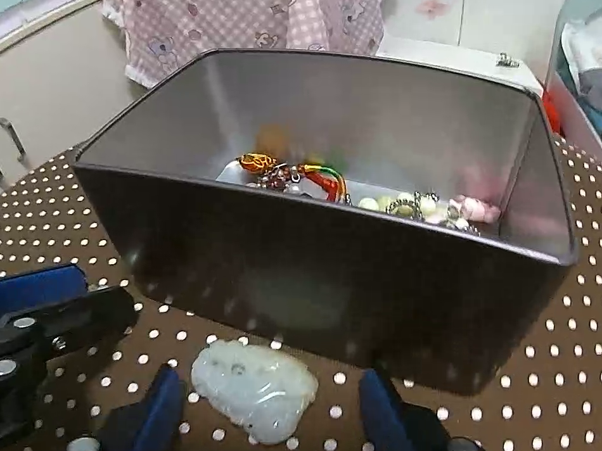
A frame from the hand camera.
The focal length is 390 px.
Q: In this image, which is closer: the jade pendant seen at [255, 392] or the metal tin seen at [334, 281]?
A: The metal tin, it seems.
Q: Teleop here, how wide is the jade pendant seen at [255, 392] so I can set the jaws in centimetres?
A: Just about 2.9 cm.
